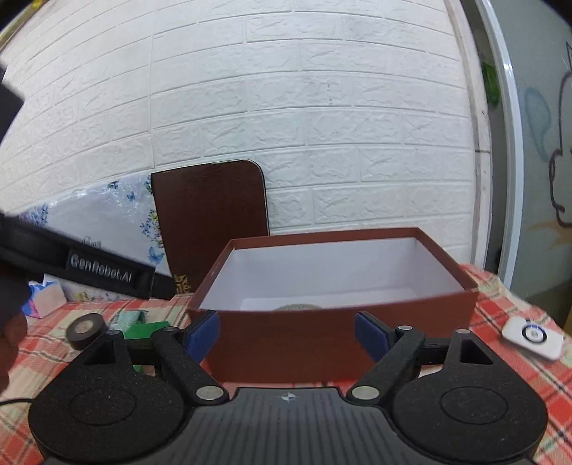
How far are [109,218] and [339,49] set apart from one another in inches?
22.24

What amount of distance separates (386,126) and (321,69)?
0.551 feet

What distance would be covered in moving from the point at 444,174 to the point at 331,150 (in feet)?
0.848

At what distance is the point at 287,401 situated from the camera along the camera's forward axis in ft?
0.178

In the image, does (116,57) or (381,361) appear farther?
(116,57)

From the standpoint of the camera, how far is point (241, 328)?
22.5cm

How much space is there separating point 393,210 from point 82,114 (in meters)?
0.709

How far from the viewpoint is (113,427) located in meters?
0.037

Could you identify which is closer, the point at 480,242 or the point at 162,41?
the point at 162,41

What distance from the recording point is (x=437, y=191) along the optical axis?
492mm

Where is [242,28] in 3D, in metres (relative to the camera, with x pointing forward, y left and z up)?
(0.377, 0.094, 0.432)

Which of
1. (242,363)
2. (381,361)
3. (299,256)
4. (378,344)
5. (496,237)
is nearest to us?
(381,361)

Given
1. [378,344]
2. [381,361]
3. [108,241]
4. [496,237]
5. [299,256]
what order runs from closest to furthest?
[381,361] → [378,344] → [299,256] → [108,241] → [496,237]

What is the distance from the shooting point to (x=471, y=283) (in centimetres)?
21.6

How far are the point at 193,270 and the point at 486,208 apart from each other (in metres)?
0.654

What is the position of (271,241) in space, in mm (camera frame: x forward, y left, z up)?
(376, 27, 12)

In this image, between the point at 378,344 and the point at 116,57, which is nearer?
the point at 378,344

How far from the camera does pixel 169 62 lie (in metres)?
0.383

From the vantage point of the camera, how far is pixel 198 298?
0.807 feet

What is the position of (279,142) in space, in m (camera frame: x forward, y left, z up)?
(0.439, 0.021, 0.188)

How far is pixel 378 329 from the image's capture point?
0.097m

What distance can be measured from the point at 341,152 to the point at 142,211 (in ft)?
1.288

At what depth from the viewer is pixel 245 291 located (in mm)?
368
